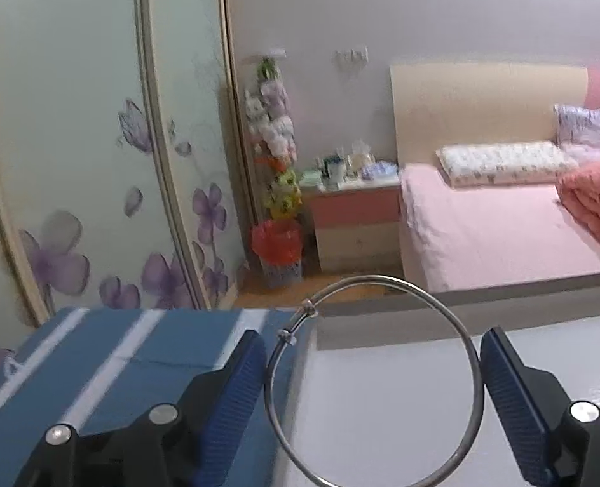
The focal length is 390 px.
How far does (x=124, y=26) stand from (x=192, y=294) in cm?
108.2

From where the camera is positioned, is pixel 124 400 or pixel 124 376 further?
pixel 124 376

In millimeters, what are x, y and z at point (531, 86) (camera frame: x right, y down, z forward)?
(1216, -869, 1716)

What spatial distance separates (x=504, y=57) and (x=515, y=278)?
1.50 m

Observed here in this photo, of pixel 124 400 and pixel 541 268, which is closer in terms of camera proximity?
pixel 124 400

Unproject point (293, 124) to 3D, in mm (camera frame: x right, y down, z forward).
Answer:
(-51, -661, 2123)

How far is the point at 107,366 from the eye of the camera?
1.136 feet

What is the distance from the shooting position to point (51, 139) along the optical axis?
862 millimetres

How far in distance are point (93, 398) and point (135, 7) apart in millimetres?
1391

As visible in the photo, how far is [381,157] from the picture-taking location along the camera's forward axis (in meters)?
2.10

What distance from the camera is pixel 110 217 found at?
1123 millimetres

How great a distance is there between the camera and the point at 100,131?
1.07 meters

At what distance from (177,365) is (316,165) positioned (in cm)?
193.1

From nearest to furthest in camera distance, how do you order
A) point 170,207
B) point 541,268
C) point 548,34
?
point 541,268, point 170,207, point 548,34

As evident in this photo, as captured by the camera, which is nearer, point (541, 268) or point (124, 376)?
point (124, 376)

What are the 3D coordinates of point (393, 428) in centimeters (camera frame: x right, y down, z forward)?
(5.6, 12.1, 22.8)

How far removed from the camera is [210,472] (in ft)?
0.23

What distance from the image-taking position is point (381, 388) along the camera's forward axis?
26.6 cm

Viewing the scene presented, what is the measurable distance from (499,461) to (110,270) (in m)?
1.16

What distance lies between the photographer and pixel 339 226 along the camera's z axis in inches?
75.76

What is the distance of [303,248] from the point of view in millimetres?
2116

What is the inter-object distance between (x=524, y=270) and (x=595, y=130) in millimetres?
1352

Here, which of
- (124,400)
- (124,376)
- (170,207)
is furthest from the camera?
(170,207)
